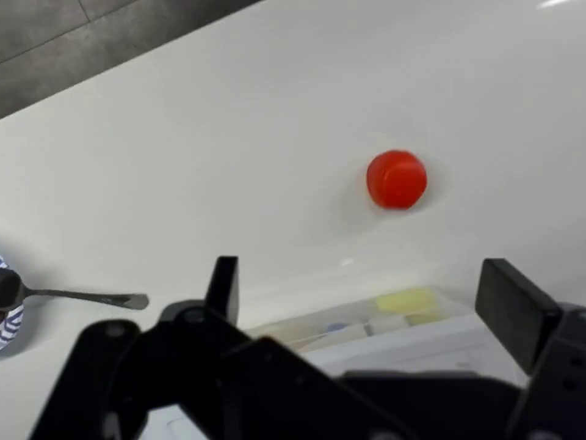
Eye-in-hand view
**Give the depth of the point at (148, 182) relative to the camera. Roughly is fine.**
About 444 millimetres from the camera.

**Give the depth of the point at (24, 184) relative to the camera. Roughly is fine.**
About 435 millimetres from the camera.

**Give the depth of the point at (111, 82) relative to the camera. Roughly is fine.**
About 413 millimetres from the camera.

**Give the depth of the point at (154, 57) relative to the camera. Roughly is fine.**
About 409 millimetres from the camera.

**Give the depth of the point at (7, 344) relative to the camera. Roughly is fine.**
About 489 millimetres from the camera.

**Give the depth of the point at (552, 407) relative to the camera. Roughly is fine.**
About 78 millimetres from the camera.

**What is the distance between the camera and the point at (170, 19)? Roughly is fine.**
1096 millimetres or so.

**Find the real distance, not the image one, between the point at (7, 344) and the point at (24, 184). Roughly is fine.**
~192 millimetres

